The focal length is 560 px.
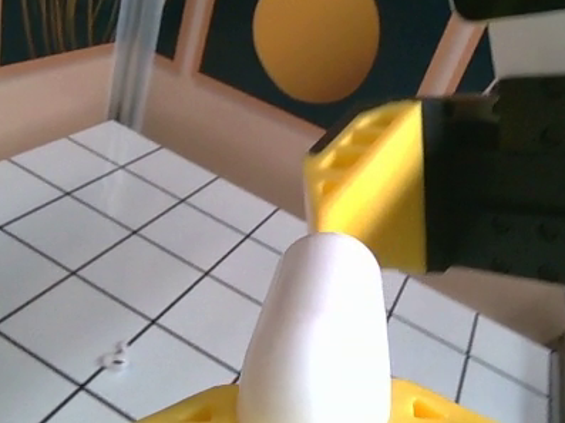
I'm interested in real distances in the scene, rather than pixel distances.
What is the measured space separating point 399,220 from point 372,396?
107 mm

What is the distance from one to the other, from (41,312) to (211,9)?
1.567ft

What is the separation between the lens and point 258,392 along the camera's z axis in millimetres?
72

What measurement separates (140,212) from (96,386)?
10.25 inches

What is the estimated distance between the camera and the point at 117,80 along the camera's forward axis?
85.8cm

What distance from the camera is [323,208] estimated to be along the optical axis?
0.146m

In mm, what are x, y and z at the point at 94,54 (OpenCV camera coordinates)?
(-264, -220, 794)

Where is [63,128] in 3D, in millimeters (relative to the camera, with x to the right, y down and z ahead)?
(-311, -117, 803)

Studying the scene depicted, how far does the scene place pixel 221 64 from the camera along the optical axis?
2.677ft

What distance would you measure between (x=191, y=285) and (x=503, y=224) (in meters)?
0.461

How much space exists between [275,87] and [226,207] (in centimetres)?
18.5

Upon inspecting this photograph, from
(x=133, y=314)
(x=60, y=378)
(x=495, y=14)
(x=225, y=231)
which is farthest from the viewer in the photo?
(x=225, y=231)

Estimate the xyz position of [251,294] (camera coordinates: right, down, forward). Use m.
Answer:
(-0.034, 0.092, 0.626)

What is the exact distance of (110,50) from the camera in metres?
0.819

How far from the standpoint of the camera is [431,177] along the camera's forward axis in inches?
7.39

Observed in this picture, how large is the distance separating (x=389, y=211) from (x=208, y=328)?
0.427m

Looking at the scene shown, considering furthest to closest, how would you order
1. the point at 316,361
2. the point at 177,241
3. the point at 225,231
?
the point at 225,231
the point at 177,241
the point at 316,361

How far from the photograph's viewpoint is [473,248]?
198 millimetres

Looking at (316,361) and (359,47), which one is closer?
(316,361)

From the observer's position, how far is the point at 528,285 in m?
0.756

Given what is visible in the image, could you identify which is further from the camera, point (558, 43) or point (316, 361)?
point (558, 43)

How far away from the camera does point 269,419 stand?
7.0 cm

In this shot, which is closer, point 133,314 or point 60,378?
point 60,378
